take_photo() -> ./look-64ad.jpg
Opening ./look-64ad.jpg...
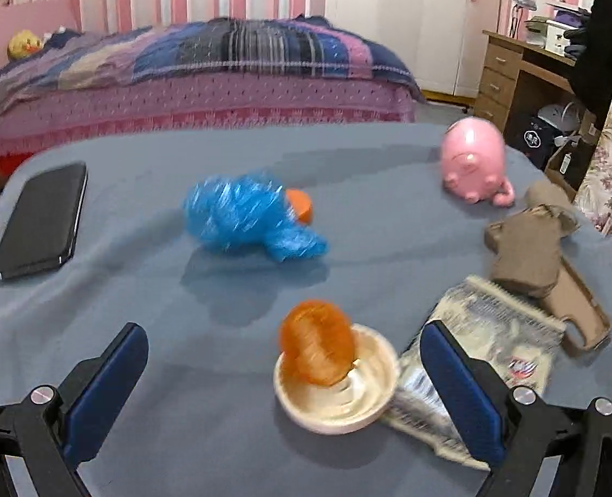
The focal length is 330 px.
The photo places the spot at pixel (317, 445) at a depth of 6 inches.
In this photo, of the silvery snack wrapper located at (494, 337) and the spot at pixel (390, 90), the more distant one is the spot at pixel (390, 90).
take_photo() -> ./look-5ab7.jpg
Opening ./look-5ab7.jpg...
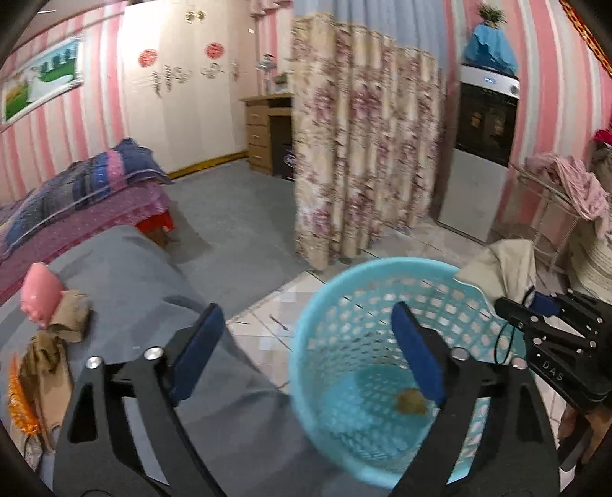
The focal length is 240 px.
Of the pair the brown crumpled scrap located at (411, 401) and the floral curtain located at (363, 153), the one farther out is the floral curtain.
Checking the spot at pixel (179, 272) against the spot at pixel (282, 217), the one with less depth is the spot at pixel (179, 272).
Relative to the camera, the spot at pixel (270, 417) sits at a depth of 6 inches.
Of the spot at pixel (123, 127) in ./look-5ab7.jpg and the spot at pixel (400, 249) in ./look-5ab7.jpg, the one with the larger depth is the spot at pixel (123, 127) in ./look-5ab7.jpg.
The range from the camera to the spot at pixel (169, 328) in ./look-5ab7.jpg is 8 inches.
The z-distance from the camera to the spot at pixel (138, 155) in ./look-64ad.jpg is 13 inches.
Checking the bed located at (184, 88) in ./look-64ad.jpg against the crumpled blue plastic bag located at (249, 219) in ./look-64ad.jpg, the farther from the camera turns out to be the bed.
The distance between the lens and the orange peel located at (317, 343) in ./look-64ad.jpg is 6 inches.
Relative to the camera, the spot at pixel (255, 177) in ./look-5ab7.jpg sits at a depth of 82 inches.
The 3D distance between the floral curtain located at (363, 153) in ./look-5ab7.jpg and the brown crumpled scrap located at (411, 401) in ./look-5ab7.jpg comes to 30 inches.
